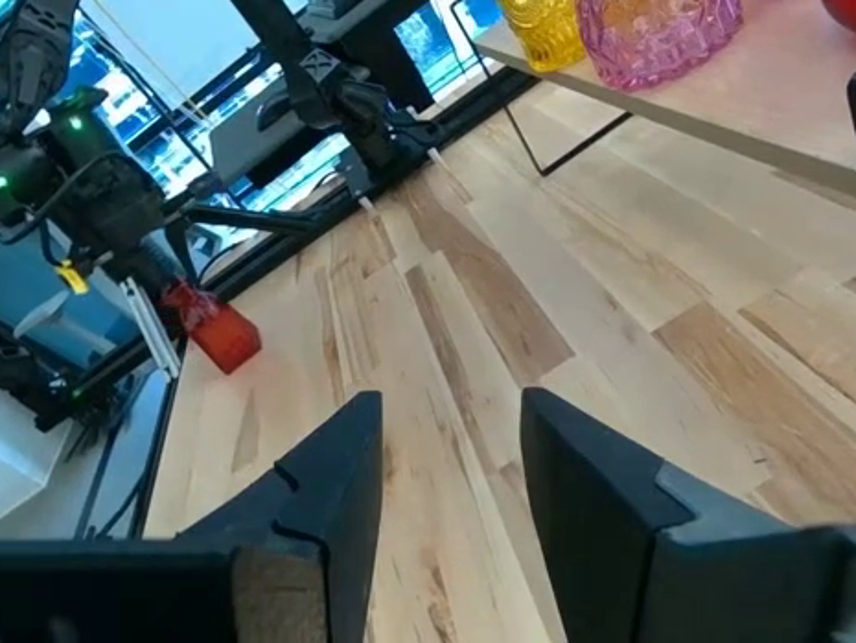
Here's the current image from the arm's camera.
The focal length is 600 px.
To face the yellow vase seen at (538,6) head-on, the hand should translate 0.069 m right and 0.100 m up.
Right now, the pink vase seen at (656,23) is 0.239 m from the gripper tips.
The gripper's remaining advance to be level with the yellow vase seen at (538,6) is 0.286 m.
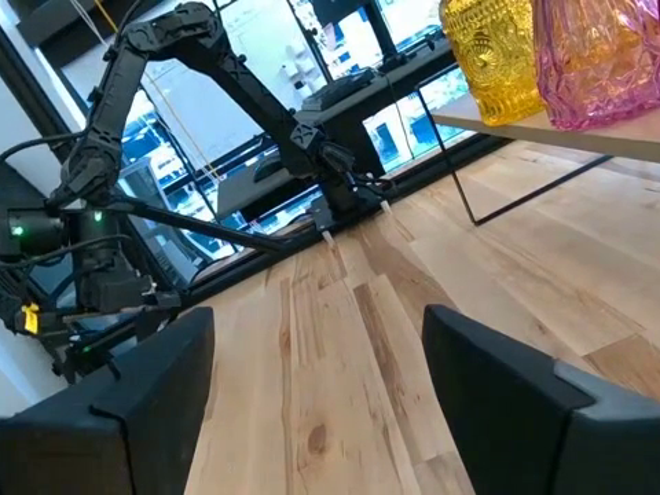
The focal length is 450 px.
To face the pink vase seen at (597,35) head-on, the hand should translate 0.150 m right and 0.078 m up.
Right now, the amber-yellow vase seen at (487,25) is 0.301 m from the gripper tips.
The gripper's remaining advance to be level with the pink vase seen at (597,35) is 0.152 m.
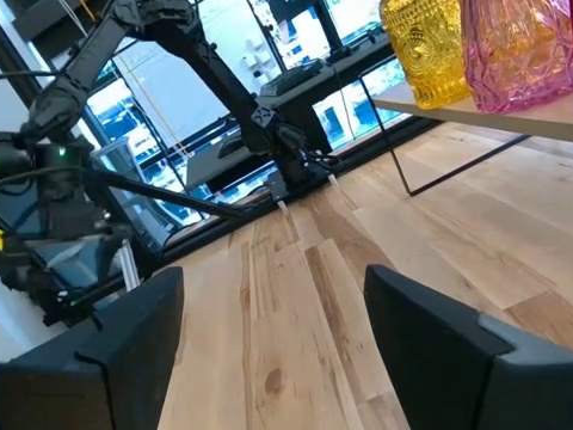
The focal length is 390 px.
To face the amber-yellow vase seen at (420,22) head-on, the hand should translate 0.136 m right and 0.093 m up.
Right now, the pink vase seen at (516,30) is 0.228 m from the gripper tips.
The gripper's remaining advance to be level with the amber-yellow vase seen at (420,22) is 0.252 m.
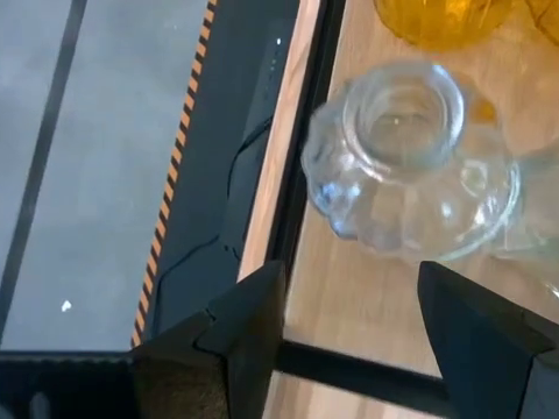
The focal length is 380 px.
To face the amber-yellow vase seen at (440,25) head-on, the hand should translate 0.036 m right and 0.074 m up.
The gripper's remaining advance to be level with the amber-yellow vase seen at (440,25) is 0.067 m.
